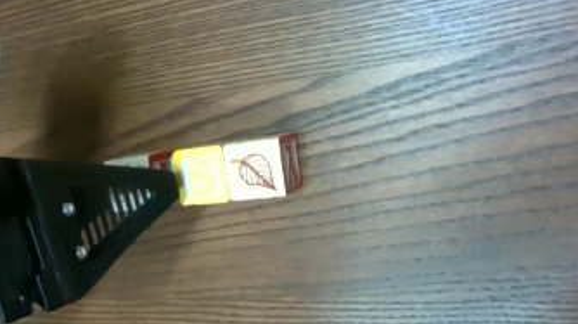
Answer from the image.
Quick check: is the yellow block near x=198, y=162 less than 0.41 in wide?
No.
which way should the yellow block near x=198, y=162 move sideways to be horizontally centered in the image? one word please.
Right.
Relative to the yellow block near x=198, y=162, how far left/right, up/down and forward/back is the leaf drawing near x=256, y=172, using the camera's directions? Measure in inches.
1.2 in to the right, 0.3 in down and 0.5 in back.
